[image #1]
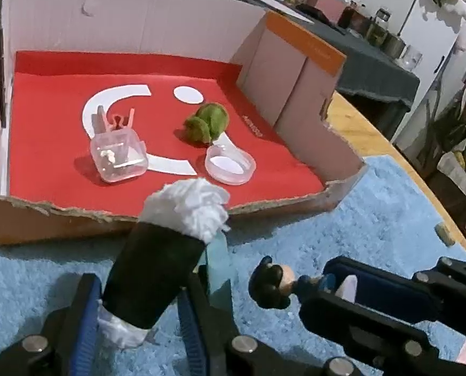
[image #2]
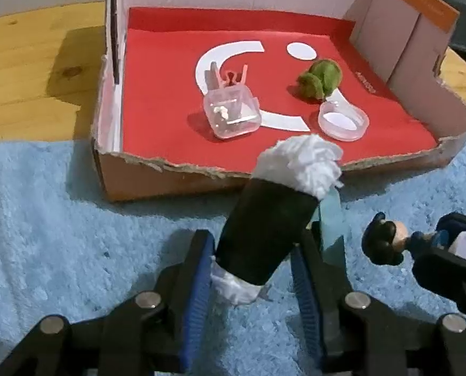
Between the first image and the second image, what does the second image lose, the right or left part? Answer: right
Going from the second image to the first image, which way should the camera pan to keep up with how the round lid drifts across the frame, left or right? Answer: left
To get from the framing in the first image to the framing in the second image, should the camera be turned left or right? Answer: left
